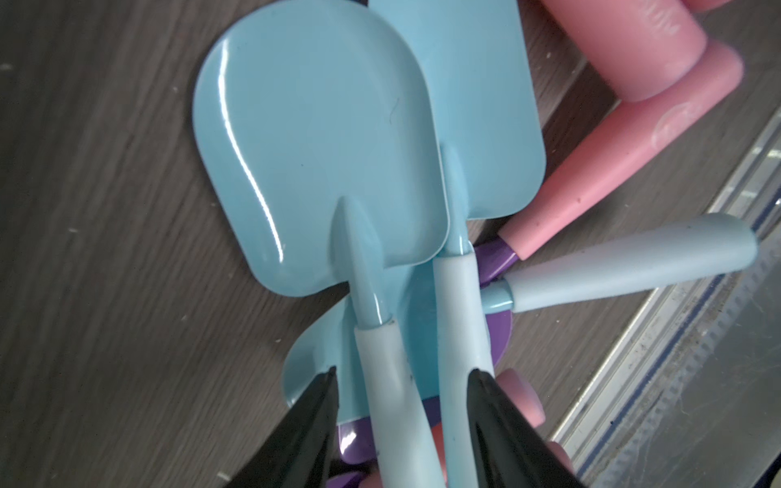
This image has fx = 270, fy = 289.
The end-effector-frame vertical offset from the gripper line to the pale handle at x=706, y=246 comes out to 3.3 cm up.
To line the gripper up with the pale handle at x=706, y=246, it needs to move 12.8 cm right.
